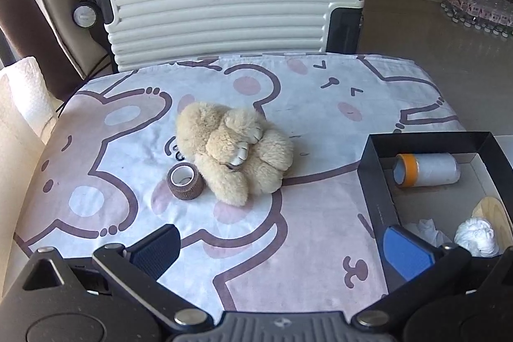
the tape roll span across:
0.040m
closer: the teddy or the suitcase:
the teddy
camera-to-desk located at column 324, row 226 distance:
0.345m
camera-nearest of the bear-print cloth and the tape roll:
the tape roll
